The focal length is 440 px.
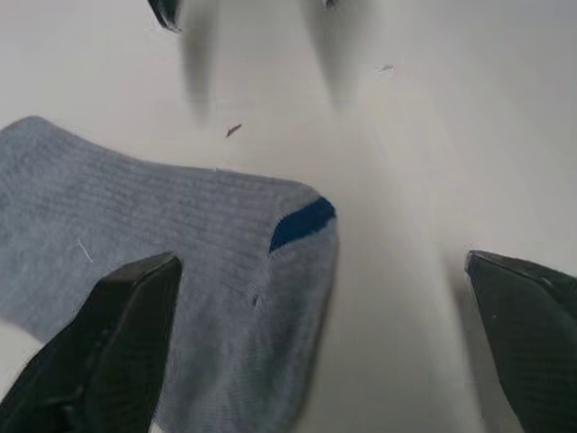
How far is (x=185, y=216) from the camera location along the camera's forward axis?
15.6 cm

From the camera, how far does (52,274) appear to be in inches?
6.47

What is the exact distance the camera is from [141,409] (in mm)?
74

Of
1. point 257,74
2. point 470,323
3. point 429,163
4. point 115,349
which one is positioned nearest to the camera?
point 115,349

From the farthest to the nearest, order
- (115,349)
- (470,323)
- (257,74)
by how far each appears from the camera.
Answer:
1. (257,74)
2. (470,323)
3. (115,349)

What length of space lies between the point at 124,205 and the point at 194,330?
0.201 feet

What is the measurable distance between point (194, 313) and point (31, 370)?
7.7cm

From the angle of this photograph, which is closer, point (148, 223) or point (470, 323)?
point (470, 323)

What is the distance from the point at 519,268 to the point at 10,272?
7.09 inches

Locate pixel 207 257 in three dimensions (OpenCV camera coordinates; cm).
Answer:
(-2.7, 1.4, 14.5)

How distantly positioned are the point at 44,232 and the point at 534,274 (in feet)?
0.573

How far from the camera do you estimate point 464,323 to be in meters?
0.112

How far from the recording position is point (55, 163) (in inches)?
7.55

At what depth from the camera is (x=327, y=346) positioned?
0.120 m

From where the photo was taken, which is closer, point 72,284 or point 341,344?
point 341,344

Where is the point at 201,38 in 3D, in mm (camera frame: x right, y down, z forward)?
(-43, -87, 214)

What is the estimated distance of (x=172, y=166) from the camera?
171 millimetres

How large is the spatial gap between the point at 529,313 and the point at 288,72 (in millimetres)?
137

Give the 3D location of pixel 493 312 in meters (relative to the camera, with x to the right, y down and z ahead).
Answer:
(0.042, 0.020, 0.090)

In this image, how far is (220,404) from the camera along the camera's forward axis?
12.2cm

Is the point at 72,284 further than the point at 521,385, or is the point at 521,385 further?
the point at 72,284

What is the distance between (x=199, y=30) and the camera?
21.7 centimetres
